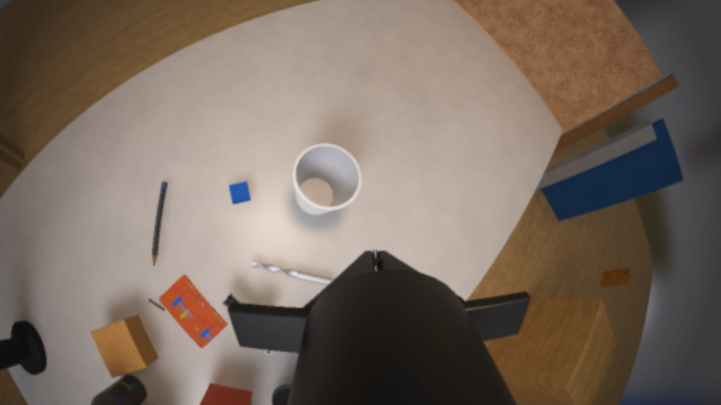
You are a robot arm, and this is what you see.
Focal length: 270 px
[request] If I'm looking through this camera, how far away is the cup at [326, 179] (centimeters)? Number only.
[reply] 37.1
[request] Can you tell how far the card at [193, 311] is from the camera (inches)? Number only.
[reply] 10.9
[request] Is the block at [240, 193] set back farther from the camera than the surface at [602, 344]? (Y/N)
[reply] N
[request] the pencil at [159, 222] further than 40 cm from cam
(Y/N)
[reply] N
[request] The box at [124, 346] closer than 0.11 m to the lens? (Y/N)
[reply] N
